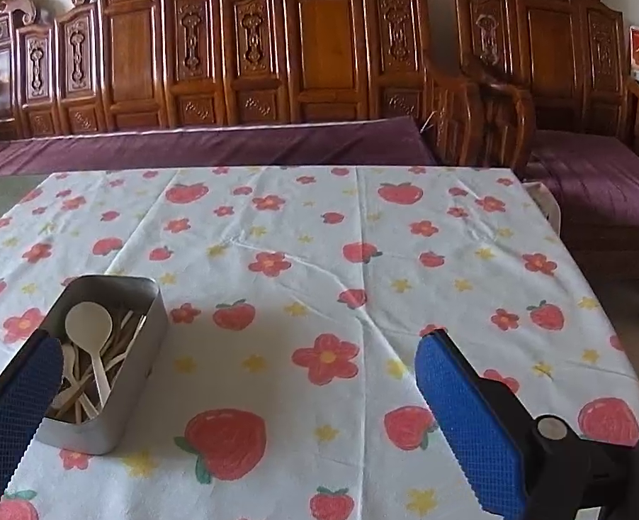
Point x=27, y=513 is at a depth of 0.272 m.
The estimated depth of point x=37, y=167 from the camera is 1.181 m.
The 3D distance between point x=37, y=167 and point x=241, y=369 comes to 1.188 m.
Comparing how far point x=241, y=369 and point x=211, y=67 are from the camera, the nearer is point x=241, y=369.
